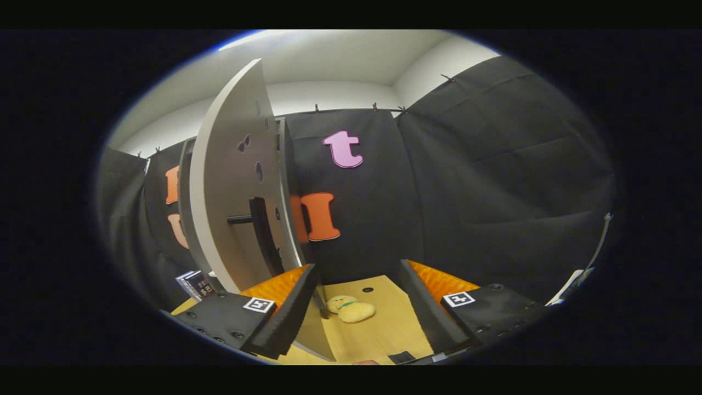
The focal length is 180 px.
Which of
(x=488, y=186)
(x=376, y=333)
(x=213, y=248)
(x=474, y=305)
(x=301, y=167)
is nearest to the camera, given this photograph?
(x=474, y=305)

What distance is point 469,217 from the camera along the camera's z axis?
2.472 ft

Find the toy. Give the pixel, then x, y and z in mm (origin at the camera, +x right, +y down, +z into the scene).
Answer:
(351, 308), at (-15, 471, 599)

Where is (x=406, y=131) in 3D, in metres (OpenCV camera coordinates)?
(0.342, -0.552, 1.066)

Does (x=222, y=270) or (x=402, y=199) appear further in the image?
(x=402, y=199)

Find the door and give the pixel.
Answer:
(233, 181)

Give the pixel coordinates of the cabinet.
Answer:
(185, 197)

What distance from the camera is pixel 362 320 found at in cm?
55.6

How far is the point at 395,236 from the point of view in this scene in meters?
0.988

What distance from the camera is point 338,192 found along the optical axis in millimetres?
958

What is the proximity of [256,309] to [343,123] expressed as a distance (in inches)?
44.39

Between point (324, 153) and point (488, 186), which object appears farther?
point (324, 153)

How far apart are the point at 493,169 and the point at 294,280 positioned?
34.35 inches

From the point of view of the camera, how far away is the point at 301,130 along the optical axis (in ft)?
3.123

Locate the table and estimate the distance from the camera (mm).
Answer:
(384, 334), 454 mm

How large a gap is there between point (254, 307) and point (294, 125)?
3.676 ft

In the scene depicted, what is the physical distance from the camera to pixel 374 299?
705 millimetres

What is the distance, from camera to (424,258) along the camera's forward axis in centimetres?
100.1

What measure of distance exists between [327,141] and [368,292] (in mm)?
944

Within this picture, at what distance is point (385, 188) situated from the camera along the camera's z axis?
100.1 centimetres

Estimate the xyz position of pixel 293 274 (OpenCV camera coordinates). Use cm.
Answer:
(-5.0, 6.4, 12.9)
